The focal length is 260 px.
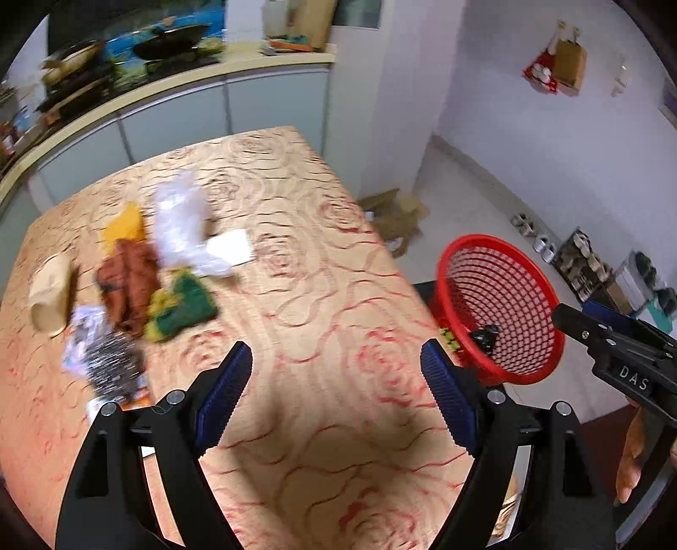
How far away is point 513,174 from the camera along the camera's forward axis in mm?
1493

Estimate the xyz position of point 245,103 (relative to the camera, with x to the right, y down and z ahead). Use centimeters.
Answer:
(-30.4, -57.9, 68.7)

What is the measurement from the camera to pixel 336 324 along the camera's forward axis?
217 mm

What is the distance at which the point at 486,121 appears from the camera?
4.806 ft

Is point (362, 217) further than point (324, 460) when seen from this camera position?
Yes

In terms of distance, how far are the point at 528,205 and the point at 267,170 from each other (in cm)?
194.0

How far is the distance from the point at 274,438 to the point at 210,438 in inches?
4.51

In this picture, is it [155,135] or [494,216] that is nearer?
[155,135]

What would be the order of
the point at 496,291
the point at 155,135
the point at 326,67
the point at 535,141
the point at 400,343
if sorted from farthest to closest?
1. the point at 535,141
2. the point at 326,67
3. the point at 155,135
4. the point at 496,291
5. the point at 400,343

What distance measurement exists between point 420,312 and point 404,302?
0.018 meters

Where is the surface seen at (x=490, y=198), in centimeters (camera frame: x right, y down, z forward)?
(113.0, -58.5, 161.2)

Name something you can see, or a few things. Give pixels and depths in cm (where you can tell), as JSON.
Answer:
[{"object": "silvery crumpled wrapper", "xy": [110, 364]}, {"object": "brown wrapper", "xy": [127, 286], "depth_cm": 16.8}, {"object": "white plastic bag", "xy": [182, 224], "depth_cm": 20.7}, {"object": "white paper sheet", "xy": [231, 248], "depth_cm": 25.0}, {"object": "paper cup", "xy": [50, 292]}, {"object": "black crumpled scrap", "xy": [485, 336], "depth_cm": 36.0}]

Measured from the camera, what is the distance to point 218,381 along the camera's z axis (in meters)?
0.081

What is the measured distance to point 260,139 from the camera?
0.400 m

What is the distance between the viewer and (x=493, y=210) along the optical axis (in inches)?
60.17

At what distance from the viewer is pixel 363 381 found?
0.625ft

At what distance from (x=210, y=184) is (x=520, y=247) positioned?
1.686 metres

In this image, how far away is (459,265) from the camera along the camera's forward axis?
1.117 feet
